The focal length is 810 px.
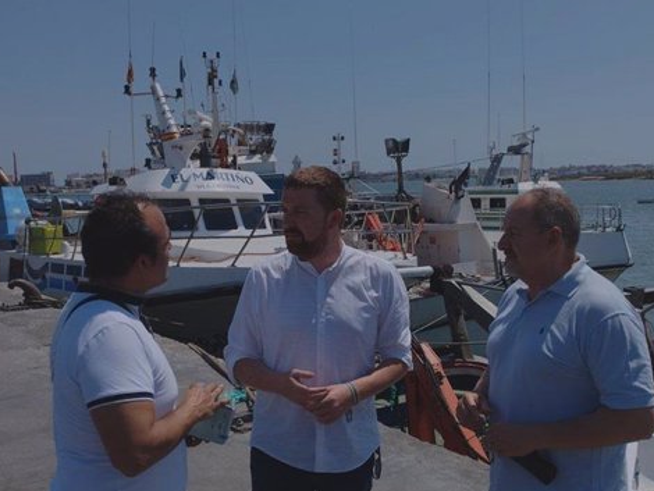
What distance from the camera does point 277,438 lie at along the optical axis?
8.26 ft

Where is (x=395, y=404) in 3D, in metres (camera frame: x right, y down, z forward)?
(0.73, 1.67, 8.48)

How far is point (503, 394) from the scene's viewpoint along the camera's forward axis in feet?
7.48

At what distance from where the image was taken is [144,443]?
6.01 feet

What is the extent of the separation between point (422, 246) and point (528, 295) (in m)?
15.5

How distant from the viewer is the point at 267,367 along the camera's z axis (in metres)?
2.58

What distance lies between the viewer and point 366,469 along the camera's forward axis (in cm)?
256

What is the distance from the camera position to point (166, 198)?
13.7 meters

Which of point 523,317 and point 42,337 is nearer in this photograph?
point 523,317

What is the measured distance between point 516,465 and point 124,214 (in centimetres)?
124

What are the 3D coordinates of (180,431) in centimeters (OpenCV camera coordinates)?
(-35, 44, 193)

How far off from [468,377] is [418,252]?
31.8 feet

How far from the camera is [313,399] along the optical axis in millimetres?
2418

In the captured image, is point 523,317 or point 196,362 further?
point 196,362

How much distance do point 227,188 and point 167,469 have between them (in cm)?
1215

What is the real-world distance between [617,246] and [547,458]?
1867 cm

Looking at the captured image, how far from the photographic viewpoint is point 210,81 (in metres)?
17.9

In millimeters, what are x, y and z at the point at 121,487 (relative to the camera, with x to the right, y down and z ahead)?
(-485, 572, 1907)

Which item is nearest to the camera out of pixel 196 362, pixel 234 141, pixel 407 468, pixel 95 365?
pixel 95 365

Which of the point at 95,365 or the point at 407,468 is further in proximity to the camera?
the point at 407,468

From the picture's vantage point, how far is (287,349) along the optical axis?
100 inches

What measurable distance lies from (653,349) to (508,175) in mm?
18620

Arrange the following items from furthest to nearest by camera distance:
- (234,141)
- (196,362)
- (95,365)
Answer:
(234,141), (196,362), (95,365)
